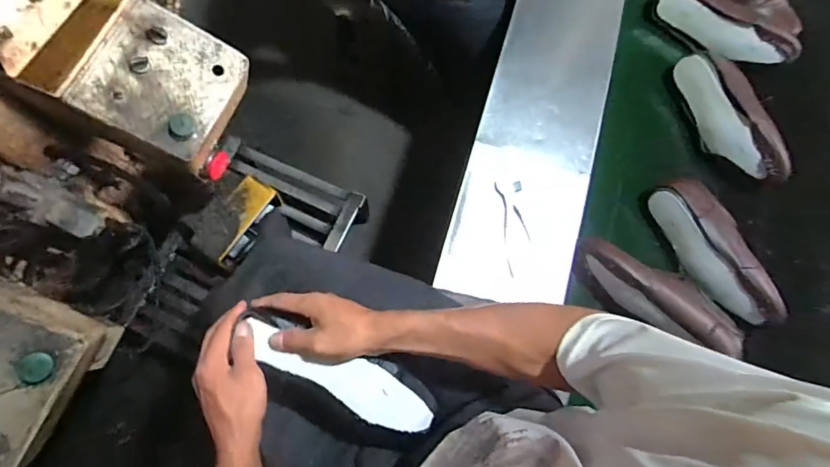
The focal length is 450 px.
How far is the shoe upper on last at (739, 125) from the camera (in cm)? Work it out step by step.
Edges: (689, 54), (767, 180)
Real size ≈ 28.1 cm
Size in the image = √((767 - 689)² + (180 - 54)²) = 148 px
Distance = focal length × real size / size in the image = 450 × 28.1 / 148 = 85.4 cm
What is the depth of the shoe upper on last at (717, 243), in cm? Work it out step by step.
Edges: (671, 182), (761, 325)
Real size ≈ 29.6 cm
Size in the image = √((761 - 671)² + (325 - 182)²) = 169 px
Distance = focal length × real size / size in the image = 450 × 29.6 / 169 = 78.8 cm
